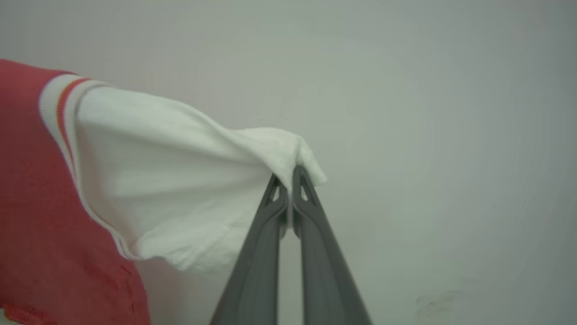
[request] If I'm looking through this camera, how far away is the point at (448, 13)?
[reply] The z-distance from the camera to the point at (448, 13) is 211 mm.
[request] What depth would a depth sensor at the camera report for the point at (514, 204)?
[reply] The distance between the lens and the point at (514, 204) is 273 mm.
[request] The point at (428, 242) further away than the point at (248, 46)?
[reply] Yes
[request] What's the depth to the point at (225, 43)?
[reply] Looking through the camera, the point at (225, 43) is about 215 mm away.
